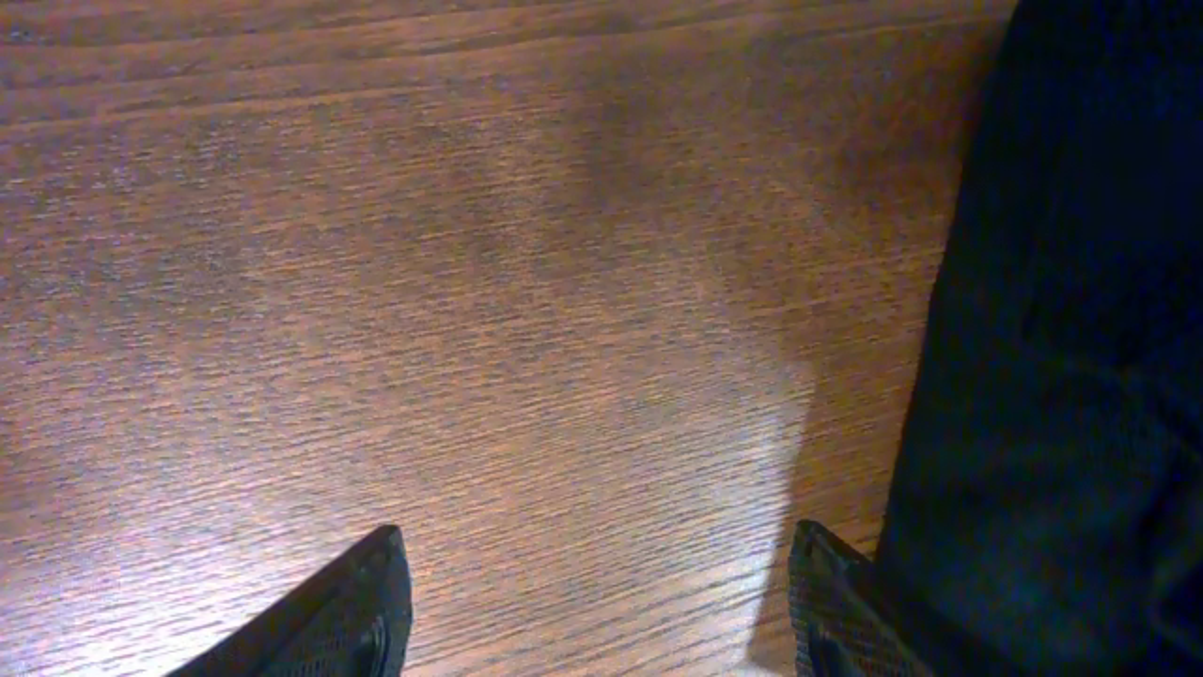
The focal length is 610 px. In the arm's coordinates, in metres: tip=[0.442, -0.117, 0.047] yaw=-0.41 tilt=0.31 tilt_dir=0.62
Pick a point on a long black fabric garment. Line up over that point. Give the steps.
Long black fabric garment: at (1042, 536)
Going straight down, the gripper lands at: (562, 436)
Gap right in the picture ≈ 0.135 m
Gap up in the picture ≈ -0.034 m
Picture right, in the arm's axes = (cos(yaw), sin(yaw)) = (cos(-0.41), sin(-0.41)) = (0.917, -0.399)
Picture up, in the arm's axes = (-sin(yaw), cos(yaw)) = (0.399, 0.917)
Move = gap right × picture right + gap up × picture up = 0.135 × (0.917, -0.399) + (-0.034) × (0.399, 0.917) = (0.110, -0.085) m
Goal = tip + move = (0.442, -0.117) + (0.110, -0.085) = (0.552, -0.202) m
Distance to move = √(0.110² + (-0.085)²) = 0.139 m
Lined up to begin with (within 0.02 m)? 0.139 ≥ 0.02, so no
